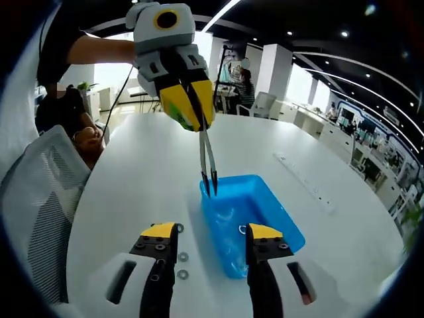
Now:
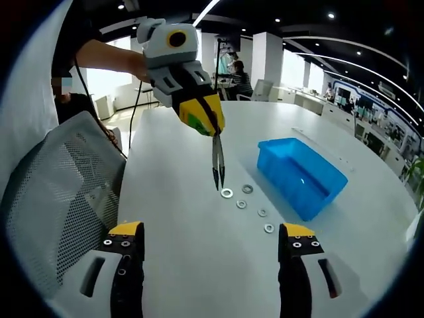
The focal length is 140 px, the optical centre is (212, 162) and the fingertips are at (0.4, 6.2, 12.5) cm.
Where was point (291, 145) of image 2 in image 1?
[251, 183]
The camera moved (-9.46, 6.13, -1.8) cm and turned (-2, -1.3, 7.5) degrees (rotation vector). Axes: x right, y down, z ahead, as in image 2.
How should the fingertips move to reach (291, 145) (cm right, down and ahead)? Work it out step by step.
Match in image 1: (251, 183)
Lens distortion: too large to triangulate
Estimated depth ≈ 29.1 cm
Right of the camera ≈ 18.4 cm
Down from the camera ≈ -3.9 cm
From the fingertips = (right, down, depth) - fingertips = (18.4, -3.9, 29.1) - (0.4, 6.2, 12.5) = (18.0, -10.1, 16.6) cm
If I closed now, would that point be between the fingertips? no
